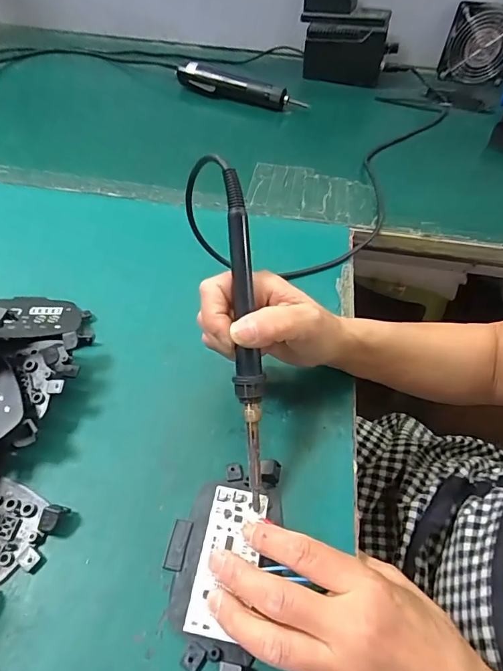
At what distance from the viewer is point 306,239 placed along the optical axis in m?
0.492

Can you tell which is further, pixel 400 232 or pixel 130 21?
pixel 130 21

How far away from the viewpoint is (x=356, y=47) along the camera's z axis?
733mm

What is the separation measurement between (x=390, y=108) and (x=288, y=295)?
641mm

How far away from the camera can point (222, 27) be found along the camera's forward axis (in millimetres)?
1233

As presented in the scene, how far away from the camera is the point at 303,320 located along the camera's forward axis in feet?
0.834

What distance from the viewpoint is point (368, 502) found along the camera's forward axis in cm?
42.5

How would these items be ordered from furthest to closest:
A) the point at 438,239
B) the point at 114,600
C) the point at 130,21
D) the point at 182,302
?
the point at 130,21 > the point at 182,302 > the point at 438,239 > the point at 114,600

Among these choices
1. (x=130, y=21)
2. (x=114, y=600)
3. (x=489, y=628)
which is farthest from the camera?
(x=130, y=21)

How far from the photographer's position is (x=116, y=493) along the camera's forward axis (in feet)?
0.933

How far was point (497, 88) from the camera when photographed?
0.802 meters

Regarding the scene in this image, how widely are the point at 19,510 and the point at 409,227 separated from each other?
0.474m

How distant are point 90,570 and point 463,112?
841mm

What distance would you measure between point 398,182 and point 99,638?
581 millimetres

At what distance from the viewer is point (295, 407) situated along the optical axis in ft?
1.093

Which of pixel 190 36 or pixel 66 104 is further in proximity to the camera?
pixel 190 36

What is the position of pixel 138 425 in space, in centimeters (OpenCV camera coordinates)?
(-8.7, 6.9, 32.0)

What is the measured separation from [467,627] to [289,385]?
0.233 m

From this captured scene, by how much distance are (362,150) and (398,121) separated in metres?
0.079

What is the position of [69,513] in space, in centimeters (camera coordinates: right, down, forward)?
(-11.8, 11.6, 27.2)

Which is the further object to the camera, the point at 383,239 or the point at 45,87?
the point at 45,87

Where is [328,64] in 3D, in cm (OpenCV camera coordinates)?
(14.5, -51.2, 78.4)

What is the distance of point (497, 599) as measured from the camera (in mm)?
320
